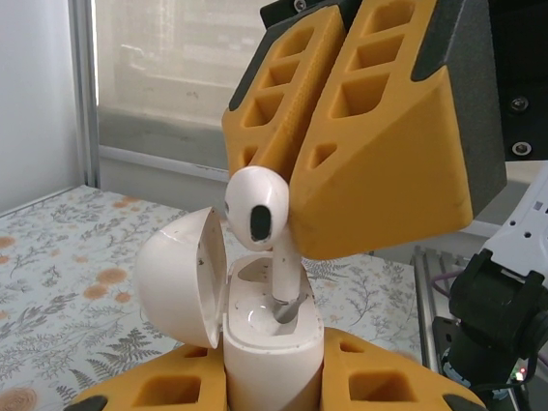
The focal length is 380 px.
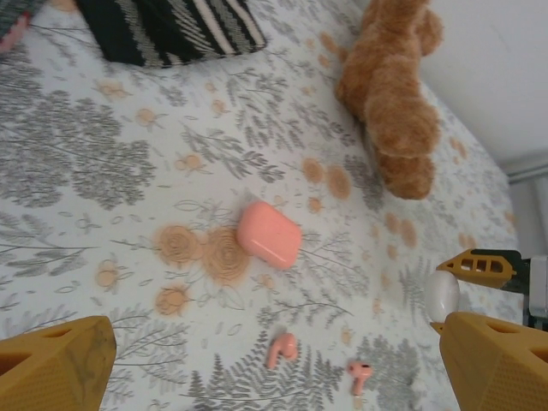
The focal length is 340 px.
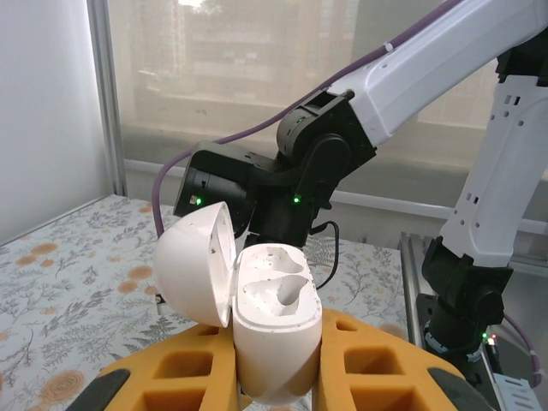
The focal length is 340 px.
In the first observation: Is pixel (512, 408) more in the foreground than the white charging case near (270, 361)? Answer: no
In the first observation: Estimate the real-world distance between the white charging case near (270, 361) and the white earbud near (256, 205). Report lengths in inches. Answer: 1.1 inches
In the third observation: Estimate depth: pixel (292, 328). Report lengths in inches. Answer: 2.7 inches
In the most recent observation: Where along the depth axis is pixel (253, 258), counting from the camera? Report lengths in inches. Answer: 3.6 inches
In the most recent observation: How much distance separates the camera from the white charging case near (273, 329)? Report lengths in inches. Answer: 2.7 inches
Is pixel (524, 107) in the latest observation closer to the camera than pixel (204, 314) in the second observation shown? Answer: no
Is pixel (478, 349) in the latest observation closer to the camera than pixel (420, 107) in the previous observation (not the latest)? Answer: no
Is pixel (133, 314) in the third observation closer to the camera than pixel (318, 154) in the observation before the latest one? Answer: no
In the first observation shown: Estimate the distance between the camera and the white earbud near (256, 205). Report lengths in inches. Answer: 2.6 inches
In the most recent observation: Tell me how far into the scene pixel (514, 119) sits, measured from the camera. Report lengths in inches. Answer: 12.3 inches
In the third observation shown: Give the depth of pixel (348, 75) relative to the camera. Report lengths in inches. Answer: 11.6 inches
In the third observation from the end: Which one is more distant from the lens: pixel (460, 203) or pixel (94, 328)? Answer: pixel (94, 328)
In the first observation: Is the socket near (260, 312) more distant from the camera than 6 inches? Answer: no
